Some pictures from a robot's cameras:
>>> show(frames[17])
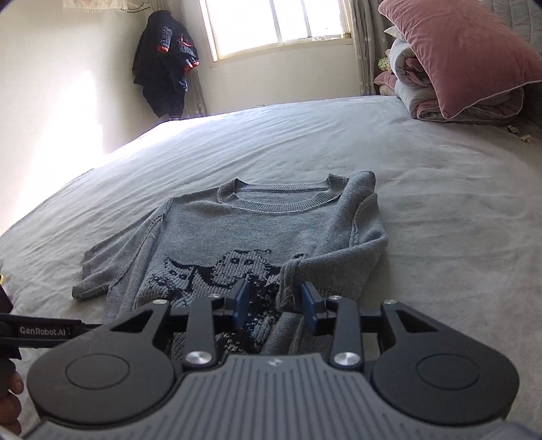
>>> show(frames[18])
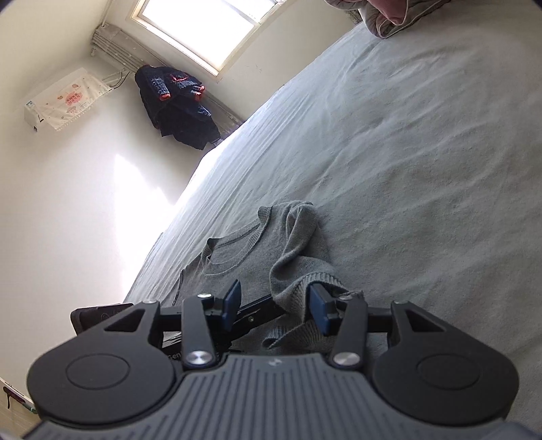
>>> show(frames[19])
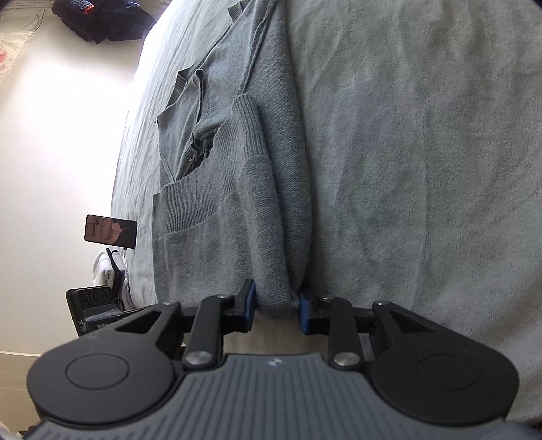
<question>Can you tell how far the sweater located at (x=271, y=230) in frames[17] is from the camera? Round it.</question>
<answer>Estimated at 0.3 meters.</answer>
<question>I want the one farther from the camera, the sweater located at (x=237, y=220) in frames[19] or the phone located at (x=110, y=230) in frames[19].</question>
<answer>Looks like the phone.</answer>
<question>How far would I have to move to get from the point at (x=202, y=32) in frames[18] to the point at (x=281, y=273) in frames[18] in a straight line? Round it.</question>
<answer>2.7 meters or so.</answer>
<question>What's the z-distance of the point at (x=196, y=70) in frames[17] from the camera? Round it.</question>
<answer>Close to 2.2 meters.</answer>
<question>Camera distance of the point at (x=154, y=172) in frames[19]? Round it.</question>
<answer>The depth is 0.4 meters.</answer>
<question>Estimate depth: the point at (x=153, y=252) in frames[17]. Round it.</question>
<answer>Its depth is about 0.3 meters.</answer>
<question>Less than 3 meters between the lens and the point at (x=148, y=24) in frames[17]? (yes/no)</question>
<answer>yes</answer>
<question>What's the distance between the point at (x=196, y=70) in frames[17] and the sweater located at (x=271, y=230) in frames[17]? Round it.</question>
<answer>2.6 meters or so.</answer>
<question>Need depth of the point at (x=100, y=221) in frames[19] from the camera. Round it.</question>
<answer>Looks like 0.6 meters.</answer>
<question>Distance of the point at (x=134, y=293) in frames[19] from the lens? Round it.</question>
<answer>Roughly 0.6 meters from the viewpoint.</answer>
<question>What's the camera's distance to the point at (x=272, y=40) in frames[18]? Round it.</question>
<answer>Looks like 1.8 meters.</answer>
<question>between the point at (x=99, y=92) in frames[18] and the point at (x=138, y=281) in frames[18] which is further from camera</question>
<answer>The point at (x=99, y=92) in frames[18] is further.</answer>
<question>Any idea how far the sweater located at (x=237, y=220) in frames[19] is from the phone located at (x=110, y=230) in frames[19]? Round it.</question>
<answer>Estimated: 0.6 meters.</answer>
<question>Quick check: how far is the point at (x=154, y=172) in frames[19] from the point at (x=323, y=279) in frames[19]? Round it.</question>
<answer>Straight line: 0.4 meters.</answer>
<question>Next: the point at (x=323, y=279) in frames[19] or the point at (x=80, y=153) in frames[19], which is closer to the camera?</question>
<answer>It looks like the point at (x=323, y=279) in frames[19] is nearer.</answer>
